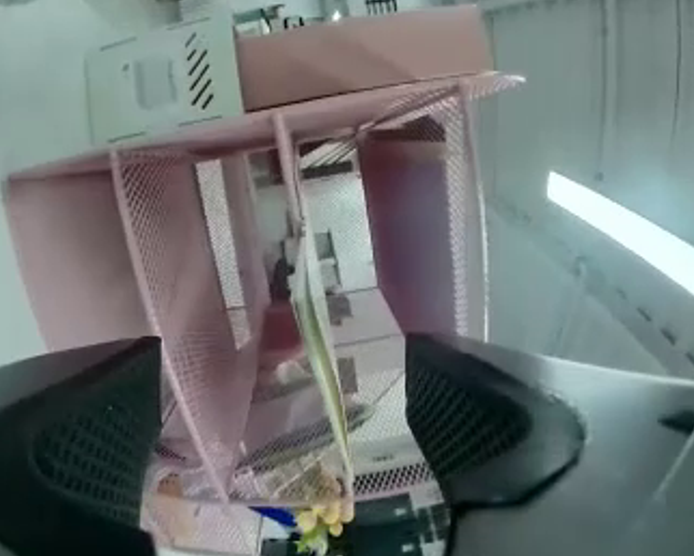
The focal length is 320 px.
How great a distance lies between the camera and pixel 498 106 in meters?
2.847

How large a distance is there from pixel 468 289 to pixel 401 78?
157 mm

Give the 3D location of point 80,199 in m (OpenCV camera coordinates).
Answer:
(-0.181, -0.044, 0.174)

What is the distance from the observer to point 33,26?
104 millimetres

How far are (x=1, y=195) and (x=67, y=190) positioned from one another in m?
0.051

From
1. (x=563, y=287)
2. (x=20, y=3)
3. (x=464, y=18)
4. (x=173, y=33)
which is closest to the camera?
(x=20, y=3)

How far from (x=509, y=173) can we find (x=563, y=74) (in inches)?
47.71

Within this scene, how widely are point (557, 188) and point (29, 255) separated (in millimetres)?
2438

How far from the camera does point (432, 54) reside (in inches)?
8.10

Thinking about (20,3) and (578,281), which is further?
(578,281)

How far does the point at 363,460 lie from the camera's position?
14.752 feet

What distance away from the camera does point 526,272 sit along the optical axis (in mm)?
3200

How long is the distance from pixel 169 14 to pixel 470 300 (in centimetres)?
285.6

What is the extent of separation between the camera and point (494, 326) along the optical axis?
12.443 ft

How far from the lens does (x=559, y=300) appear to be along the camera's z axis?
2.806 metres

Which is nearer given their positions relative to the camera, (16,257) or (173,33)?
(16,257)

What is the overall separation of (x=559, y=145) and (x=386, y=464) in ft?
14.115

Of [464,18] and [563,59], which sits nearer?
[464,18]

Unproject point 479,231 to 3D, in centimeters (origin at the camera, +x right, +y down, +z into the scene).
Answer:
(6.0, -1.9, 14.6)

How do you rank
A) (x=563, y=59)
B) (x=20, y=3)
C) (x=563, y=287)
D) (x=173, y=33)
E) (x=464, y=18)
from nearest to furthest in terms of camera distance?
(x=20, y=3)
(x=173, y=33)
(x=464, y=18)
(x=563, y=59)
(x=563, y=287)

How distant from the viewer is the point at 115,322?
0.216 meters

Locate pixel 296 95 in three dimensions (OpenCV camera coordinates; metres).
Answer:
(-0.034, -0.131, 0.209)

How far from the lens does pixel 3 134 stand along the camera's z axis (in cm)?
10.5
